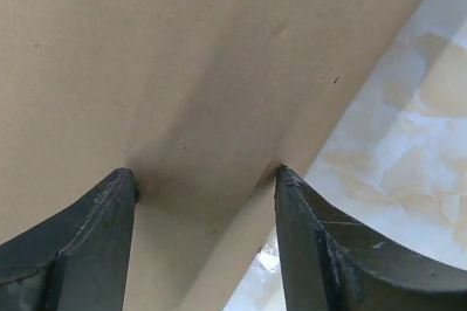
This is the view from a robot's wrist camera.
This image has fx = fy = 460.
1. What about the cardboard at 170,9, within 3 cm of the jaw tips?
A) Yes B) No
B
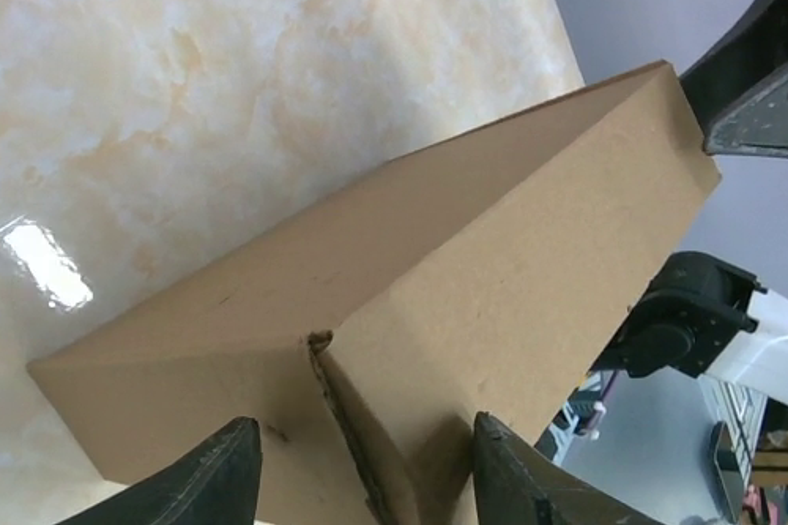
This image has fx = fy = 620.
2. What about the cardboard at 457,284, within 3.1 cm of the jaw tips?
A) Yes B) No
B
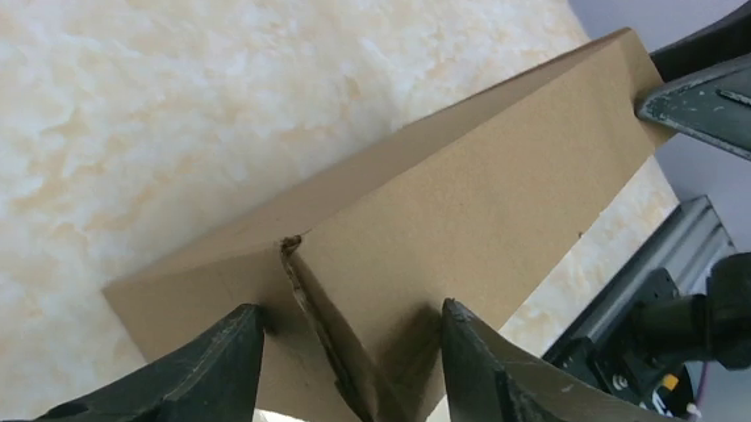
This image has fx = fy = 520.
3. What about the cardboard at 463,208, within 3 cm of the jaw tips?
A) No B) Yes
A
